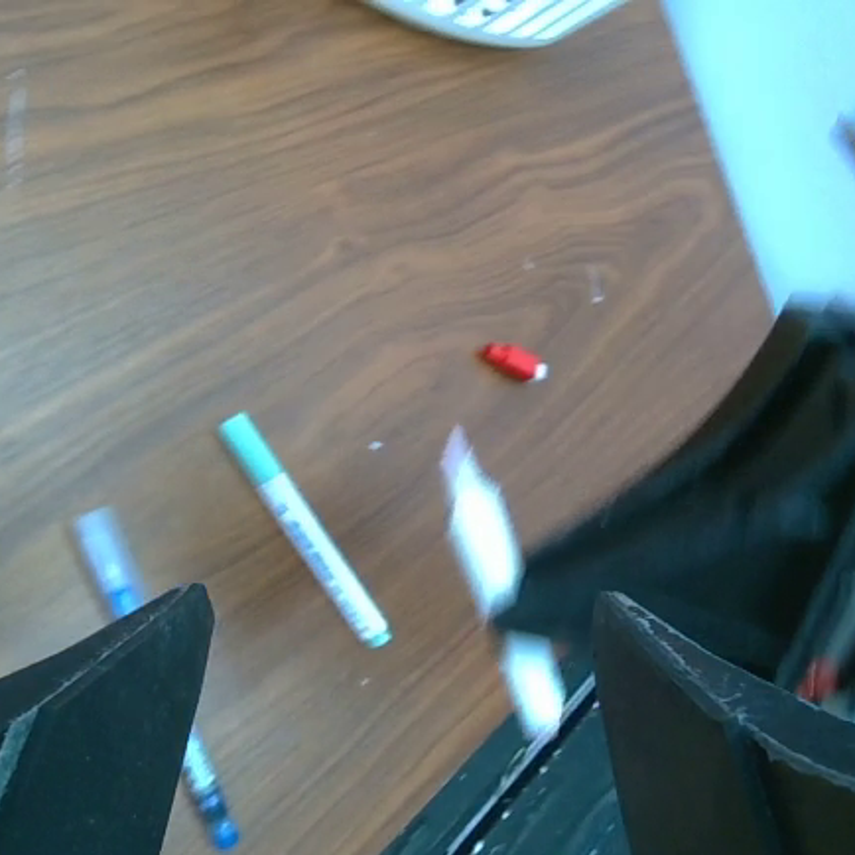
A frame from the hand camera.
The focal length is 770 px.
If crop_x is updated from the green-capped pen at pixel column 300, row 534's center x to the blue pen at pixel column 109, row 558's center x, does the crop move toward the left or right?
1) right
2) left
2) left
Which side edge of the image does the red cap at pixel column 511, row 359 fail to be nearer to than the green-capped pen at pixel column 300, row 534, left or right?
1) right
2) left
2) left
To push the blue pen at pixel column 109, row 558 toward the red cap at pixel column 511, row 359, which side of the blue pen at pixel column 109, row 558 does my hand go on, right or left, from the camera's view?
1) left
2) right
1) left
